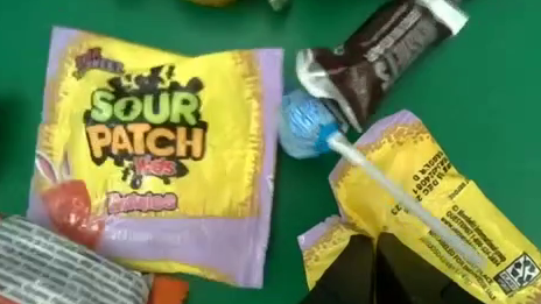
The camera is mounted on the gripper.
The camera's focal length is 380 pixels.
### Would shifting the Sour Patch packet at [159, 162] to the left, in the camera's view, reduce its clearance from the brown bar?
no

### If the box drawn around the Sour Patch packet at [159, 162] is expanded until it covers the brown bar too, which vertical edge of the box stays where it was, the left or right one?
left

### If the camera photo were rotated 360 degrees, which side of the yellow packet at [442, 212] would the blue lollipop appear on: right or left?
left

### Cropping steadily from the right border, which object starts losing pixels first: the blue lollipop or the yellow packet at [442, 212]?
the yellow packet

